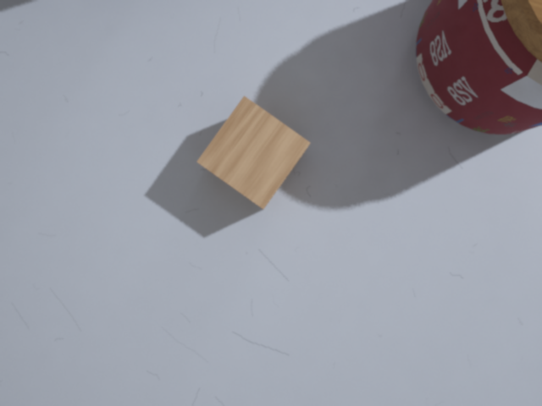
- Please compute the straight-line distance between the block located at [253, 152] and the surface at [424, 36]. Measure in meters. Tell me briefly.
- 0.106 m or so.
- Please compute the straight-line distance between the surface at [356, 13] and the surface at [493, 104]. Measure in meters. Tell me briefly.
- 0.096 m or so.
- Please compute the straight-line distance between the surface at [439, 162] and the surface at [251, 194]. Measure in meters. Tell me briefly.
- 0.109 m or so.
- Please compute the straight-line distance between the surface at [222, 139] and the surface at [260, 113]. Measure in meters. Tell me briefly.
- 0.022 m or so.
- In this picture, how far from the camera is the block located at [253, 152] in meters? Tell me briefly.
- Roughly 0.261 m.
- Is the surface at [260, 113] farther from the camera than the surface at [356, 13], or is it the other way around? Tell me briefly.
- The surface at [356, 13] is farther.
- Where along the depth axis is the surface at [439, 162], counting from the camera in meters? Tell me briefly.
- Approximately 0.300 m.
- Looking at this photo, what's the depth of the surface at [493, 104] in meters? Tell me briefly.
- It's 0.247 m away.
